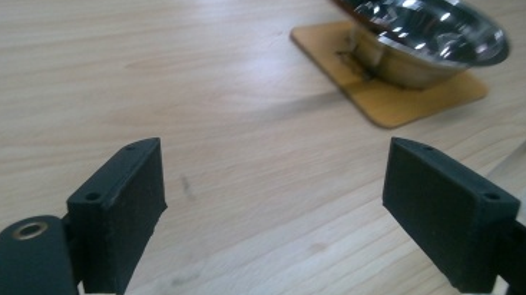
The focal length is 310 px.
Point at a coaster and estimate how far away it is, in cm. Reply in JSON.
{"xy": [393, 105], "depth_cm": 24.7}
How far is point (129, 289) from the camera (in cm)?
14.1
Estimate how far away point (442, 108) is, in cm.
25.5
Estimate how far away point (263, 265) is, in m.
0.156
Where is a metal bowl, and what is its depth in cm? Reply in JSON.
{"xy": [450, 40], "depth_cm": 28.0}
